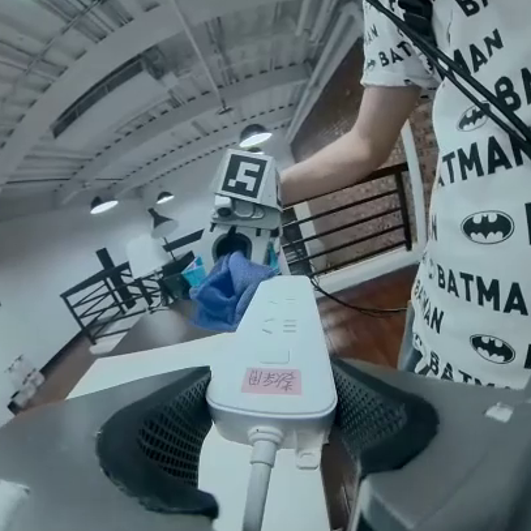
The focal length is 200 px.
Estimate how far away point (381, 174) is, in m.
1.577
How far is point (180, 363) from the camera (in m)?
0.487
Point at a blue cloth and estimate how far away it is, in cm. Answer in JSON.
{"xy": [223, 298], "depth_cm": 20.6}
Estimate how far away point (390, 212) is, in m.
1.685
